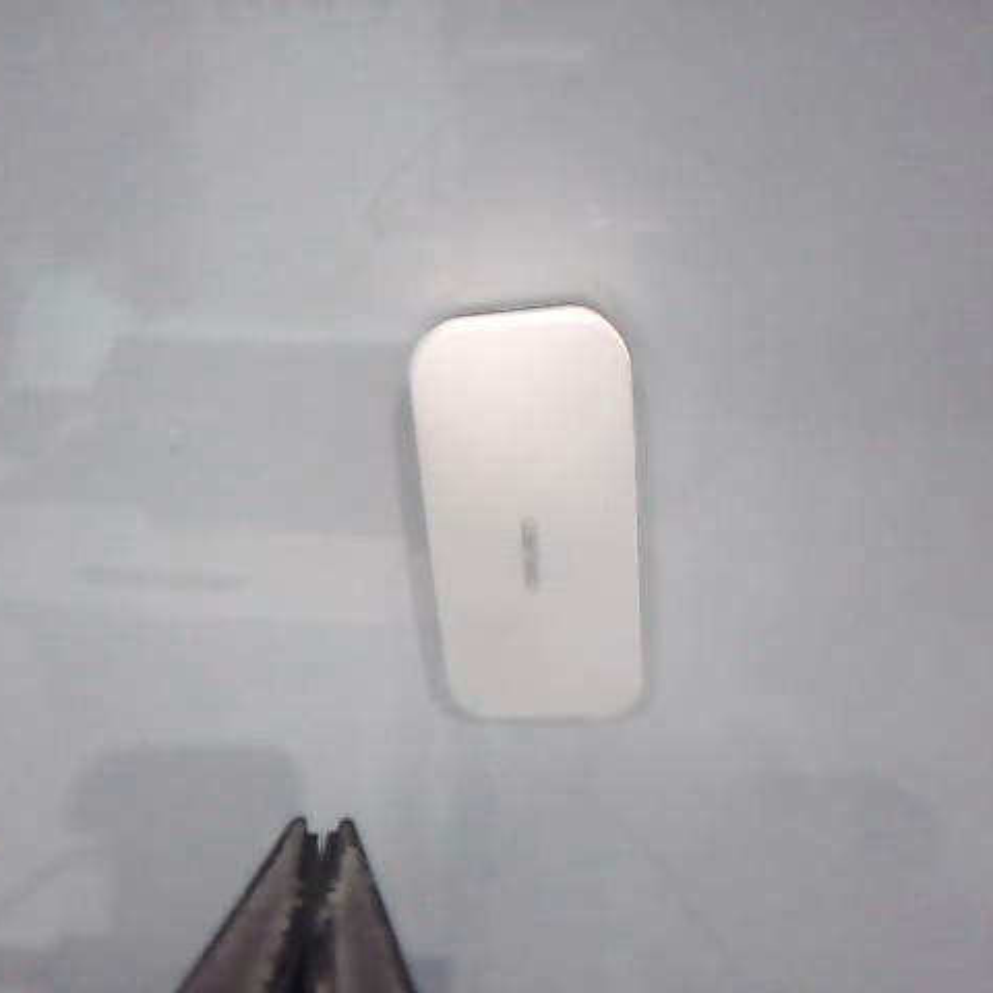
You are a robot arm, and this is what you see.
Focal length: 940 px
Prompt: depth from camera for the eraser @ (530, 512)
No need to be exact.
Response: 0.29 meters

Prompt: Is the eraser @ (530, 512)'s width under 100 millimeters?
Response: yep

